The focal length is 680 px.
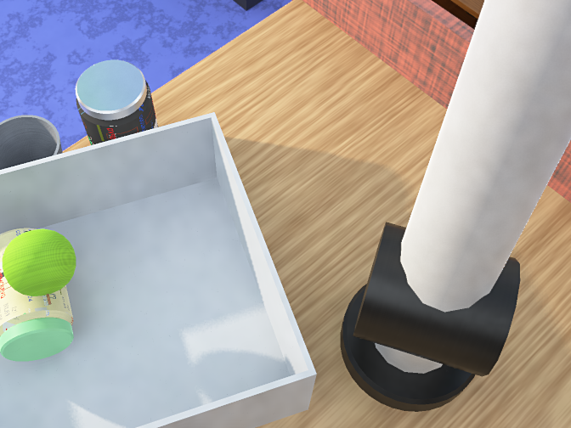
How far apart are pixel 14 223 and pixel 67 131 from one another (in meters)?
1.275

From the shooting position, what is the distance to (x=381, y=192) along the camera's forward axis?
822 millimetres

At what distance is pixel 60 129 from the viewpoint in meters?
1.962

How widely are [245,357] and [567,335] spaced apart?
1.117ft

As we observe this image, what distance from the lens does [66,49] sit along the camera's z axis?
6.951ft

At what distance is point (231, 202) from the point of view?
759mm

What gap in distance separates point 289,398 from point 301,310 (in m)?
0.134

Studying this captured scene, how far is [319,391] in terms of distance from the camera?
2.293ft

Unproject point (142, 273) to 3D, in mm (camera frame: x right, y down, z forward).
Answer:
(-160, 66, 755)

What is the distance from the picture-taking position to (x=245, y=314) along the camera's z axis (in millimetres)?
735

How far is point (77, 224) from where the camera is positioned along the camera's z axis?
784 mm

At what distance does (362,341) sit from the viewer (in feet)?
2.266

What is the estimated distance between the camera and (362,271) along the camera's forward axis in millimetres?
769

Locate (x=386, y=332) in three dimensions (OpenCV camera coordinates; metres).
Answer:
(0.085, 0.101, 0.585)

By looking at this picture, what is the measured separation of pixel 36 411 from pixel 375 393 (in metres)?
0.340

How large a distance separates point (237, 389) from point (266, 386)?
12.4 cm

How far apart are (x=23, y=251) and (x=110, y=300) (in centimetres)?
14.8

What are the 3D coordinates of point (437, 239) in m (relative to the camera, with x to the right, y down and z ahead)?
(0.114, 0.019, 0.521)
